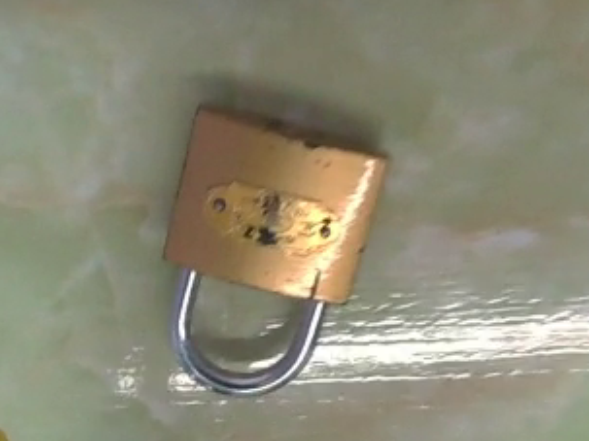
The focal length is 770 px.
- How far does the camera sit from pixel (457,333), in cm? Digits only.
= 20.9
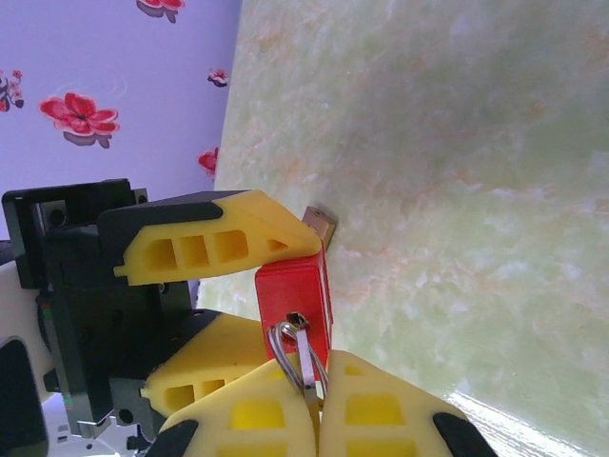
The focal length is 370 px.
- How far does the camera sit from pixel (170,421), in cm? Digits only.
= 6.3
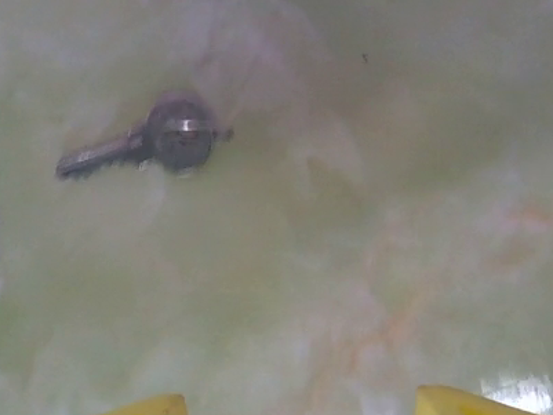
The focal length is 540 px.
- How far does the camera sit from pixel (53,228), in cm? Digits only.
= 14.7
